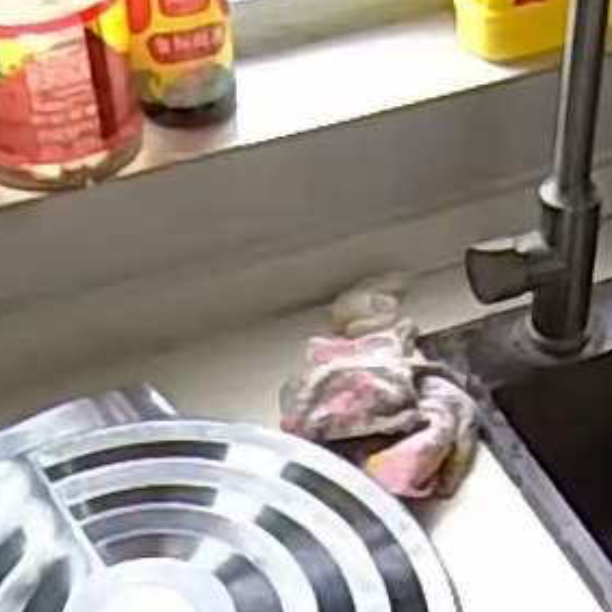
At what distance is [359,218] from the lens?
3.274 feet

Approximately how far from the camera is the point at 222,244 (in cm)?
97.5

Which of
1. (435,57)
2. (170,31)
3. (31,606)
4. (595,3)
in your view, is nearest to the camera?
(31,606)

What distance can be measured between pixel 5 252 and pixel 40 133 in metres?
0.10

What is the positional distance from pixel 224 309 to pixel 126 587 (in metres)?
0.37

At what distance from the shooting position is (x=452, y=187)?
100.6 centimetres

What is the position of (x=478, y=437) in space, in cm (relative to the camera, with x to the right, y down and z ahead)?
(11.7, 8.9, 89.2)

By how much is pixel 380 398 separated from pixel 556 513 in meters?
0.14

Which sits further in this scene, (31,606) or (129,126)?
(129,126)

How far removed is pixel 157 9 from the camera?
878 mm

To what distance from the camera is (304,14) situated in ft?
3.42

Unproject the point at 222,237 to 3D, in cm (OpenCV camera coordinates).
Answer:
(-6.0, -4.9, 97.4)

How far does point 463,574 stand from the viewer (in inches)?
31.23

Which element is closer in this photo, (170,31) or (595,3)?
(595,3)

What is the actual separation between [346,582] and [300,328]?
0.38 meters

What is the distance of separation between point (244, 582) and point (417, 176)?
0.44 metres

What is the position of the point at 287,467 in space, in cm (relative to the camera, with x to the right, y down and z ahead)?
(-1.0, 8.7, 71.0)

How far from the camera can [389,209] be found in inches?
39.44

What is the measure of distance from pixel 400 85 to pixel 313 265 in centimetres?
14.7

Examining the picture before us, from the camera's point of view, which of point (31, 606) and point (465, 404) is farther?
point (465, 404)

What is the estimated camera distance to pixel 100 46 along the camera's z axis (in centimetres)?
84.2

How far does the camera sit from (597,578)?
80.2cm

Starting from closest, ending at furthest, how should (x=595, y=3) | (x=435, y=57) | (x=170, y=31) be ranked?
1. (x=595, y=3)
2. (x=170, y=31)
3. (x=435, y=57)
